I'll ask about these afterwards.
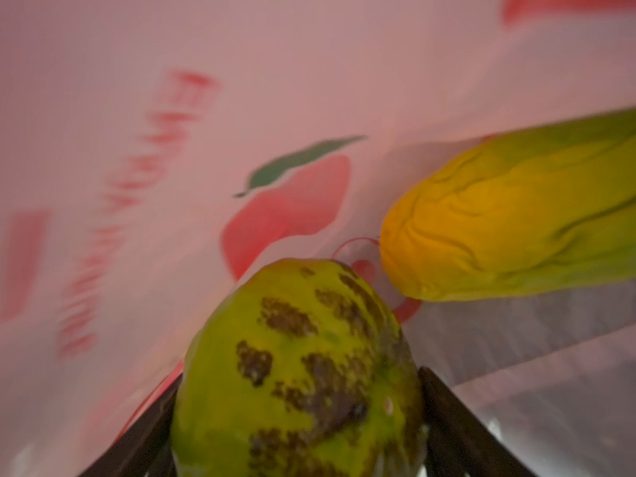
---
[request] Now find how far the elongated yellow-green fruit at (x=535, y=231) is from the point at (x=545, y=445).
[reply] Roughly 8.5 centimetres.
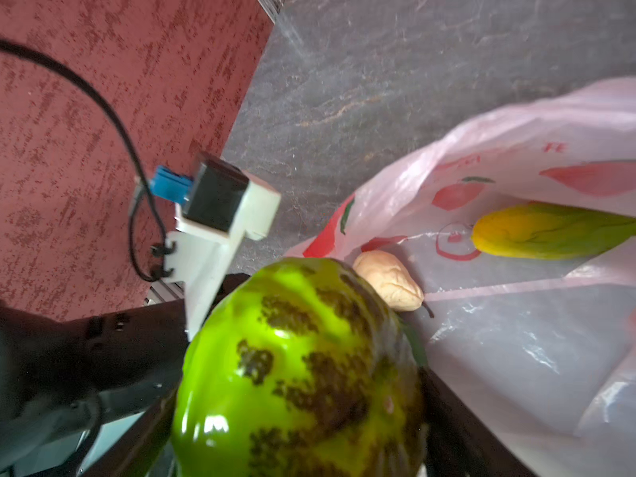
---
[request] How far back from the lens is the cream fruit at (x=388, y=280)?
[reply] Its depth is about 31.0 centimetres.
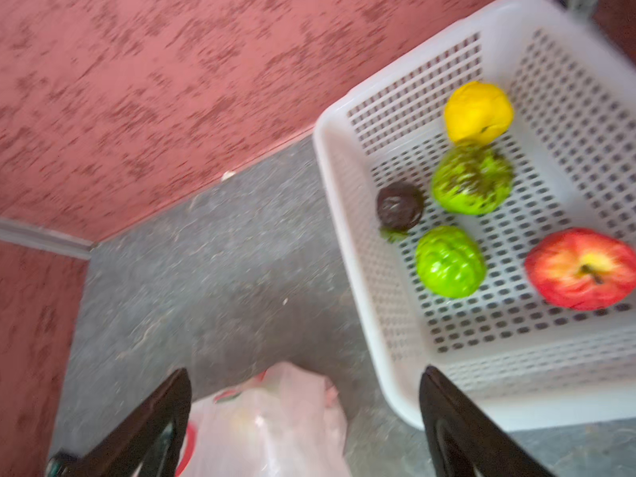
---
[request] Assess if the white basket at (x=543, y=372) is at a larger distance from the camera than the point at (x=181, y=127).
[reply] no
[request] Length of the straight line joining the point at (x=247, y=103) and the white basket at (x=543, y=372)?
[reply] Straight line: 49.8 centimetres.
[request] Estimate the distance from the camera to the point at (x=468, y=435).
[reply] 7.0 centimetres from the camera.
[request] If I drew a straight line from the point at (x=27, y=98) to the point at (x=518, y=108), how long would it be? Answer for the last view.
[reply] I get 69.1 centimetres.
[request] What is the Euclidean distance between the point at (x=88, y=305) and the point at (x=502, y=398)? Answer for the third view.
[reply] Somewhere around 88.8 centimetres.
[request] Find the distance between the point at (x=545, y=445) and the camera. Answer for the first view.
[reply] The camera is 10.5 centimetres from the point at (x=545, y=445).
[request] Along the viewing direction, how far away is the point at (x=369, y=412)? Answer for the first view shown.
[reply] Approximately 6.7 centimetres.
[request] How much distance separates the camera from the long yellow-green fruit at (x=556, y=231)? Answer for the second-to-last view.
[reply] 26.1 centimetres from the camera.
